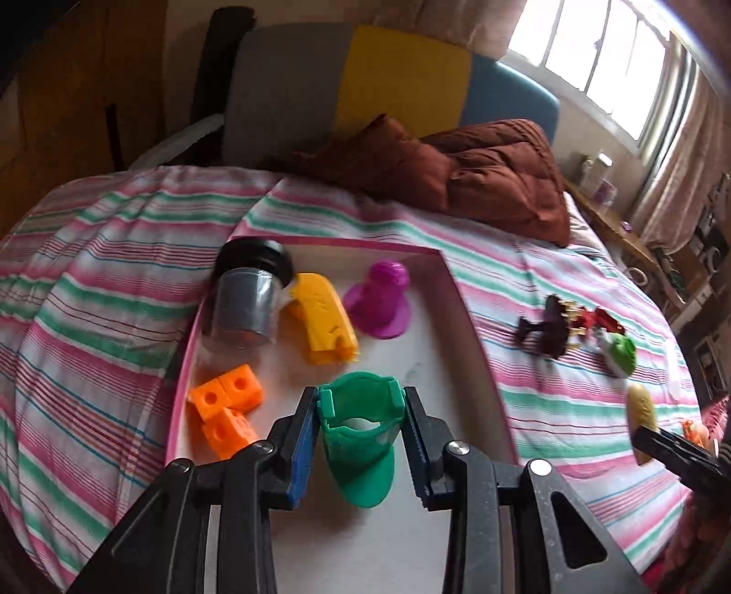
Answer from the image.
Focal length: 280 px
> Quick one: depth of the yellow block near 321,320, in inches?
Roughly 7.0 in from the viewpoint.
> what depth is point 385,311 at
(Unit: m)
The camera is 0.206 m from point 385,311.
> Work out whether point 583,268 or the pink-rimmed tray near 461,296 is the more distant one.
Point 583,268.
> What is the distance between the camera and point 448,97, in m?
The camera is 0.627 m from point 448,97.
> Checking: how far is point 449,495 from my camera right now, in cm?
Estimated at 6.2 cm.
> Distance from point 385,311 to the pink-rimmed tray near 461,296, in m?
~0.061 m
